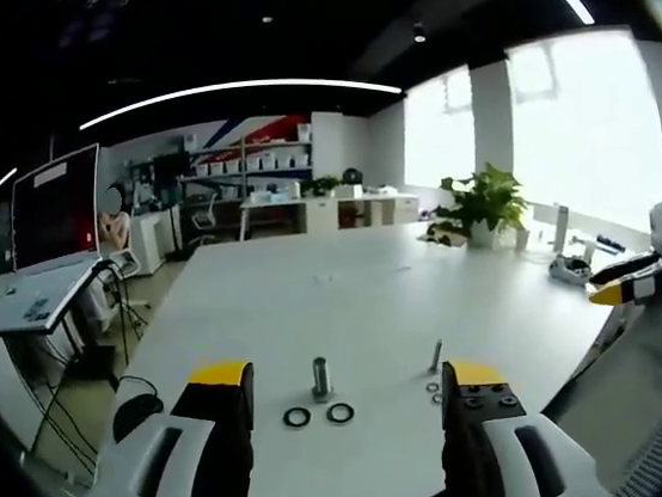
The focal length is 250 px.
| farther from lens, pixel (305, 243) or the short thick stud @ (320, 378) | Pixel (305, 243). |
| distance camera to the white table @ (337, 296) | 60.2 centimeters. |
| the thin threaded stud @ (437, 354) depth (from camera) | 32.4 centimeters. |
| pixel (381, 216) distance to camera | 367.6 centimeters. |
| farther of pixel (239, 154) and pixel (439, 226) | Pixel (239, 154). |
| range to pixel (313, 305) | 56.8 centimeters. |
